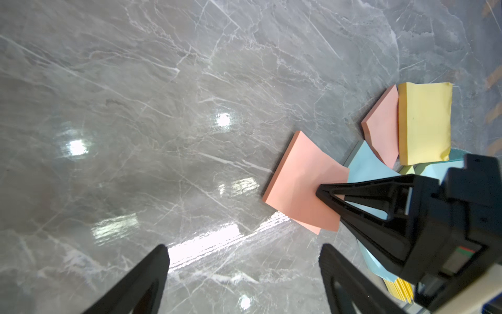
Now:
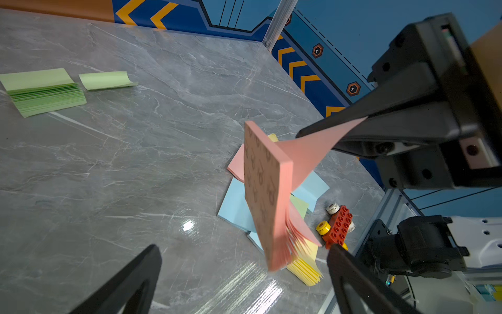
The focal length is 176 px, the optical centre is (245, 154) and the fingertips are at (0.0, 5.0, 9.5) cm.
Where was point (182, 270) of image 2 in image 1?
[277, 247]
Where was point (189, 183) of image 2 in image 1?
[307, 131]
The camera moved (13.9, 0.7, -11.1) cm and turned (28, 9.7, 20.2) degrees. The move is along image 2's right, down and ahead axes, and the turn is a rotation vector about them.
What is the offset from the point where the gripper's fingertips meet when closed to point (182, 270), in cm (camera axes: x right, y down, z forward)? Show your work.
Same point in image 1: (277, 247)
Lens distortion: small
With the camera's turn undone = (277, 247) rotated by (-28, -9.7, -20.2) degrees = (319, 376)
Parallax in x = 319 - 182 = 137 px
Pixels from centre = 319 - 245 = 74 px
Depth = (focal length · move right - pixels from centre · move ahead) / parallax = (176 · 13.9 - 74 · (-11.1)) / 137 = (2446.4 - (-821.4)) / 137 = 3267.8 / 137 = 23.9 cm
Right of the camera ≈ -8.6 cm
Down from the camera ≈ 14.8 cm
From the fingertips = (right, down, depth) - fingertips = (-8.6, 14.8, 23.9) - (0.0, 5.0, 9.5) = (-8.6, 9.8, 14.4) cm
Between the fingers? no
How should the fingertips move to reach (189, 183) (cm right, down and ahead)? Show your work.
Same point in image 1: (307, 131)
Lens distortion: small
With the camera's turn undone = (307, 131) rotated by (-28, -9.7, -20.2) degrees = (280, 202)
Parallax in x = 280 - 189 = 91 px
Pixels from centre = 280 - 245 = 35 px
Depth = (focal length · move right - pixels from centre · move ahead) / parallax = (176 · 13.9 - 35 · (-11.1)) / 91 = (2446.4 - (-388.5)) / 91 = 2834.9 / 91 = 31.2 cm
Right of the camera ≈ -9.9 cm
Down from the camera ≈ 4.8 cm
From the fingertips = (right, down, depth) - fingertips = (-9.9, 4.8, 31.2) - (0.0, 5.0, 9.5) = (-9.9, -0.2, 21.7) cm
Between the fingers? no
